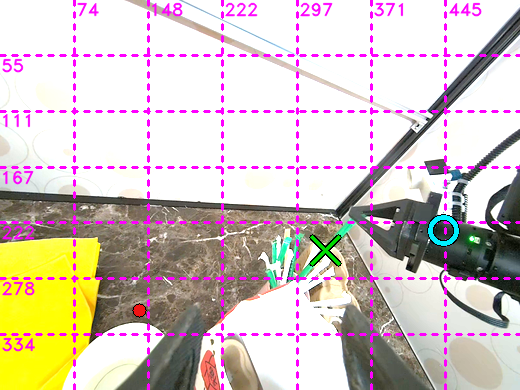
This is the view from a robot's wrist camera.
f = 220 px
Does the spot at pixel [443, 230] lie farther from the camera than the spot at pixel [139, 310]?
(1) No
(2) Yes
1

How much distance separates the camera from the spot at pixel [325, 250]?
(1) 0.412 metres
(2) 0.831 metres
1

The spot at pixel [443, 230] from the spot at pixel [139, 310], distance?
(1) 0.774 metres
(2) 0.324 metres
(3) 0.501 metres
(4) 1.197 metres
3

